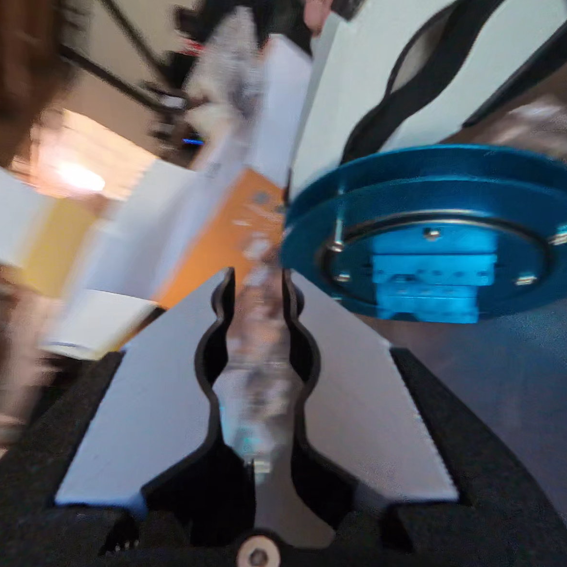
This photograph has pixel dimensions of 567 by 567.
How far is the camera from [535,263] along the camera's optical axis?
144mm

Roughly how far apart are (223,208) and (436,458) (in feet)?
1.257

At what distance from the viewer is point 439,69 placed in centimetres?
14.0

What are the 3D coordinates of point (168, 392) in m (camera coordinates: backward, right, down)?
(-0.080, -0.025, 0.024)

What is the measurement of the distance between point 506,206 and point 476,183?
0.047 ft

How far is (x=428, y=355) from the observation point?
8.65 inches

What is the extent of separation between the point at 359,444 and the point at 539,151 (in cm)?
21.8

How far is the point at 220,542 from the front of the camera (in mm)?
275

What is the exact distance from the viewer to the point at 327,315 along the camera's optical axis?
0.107 m

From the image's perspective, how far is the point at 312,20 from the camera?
152mm

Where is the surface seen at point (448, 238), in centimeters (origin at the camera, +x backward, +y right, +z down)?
(-13.9, 5.6, -1.5)

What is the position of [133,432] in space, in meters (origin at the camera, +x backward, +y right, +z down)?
(-0.070, -0.029, 0.028)

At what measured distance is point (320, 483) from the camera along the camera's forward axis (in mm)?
70

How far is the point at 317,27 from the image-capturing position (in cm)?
15.2

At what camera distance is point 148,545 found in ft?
0.173
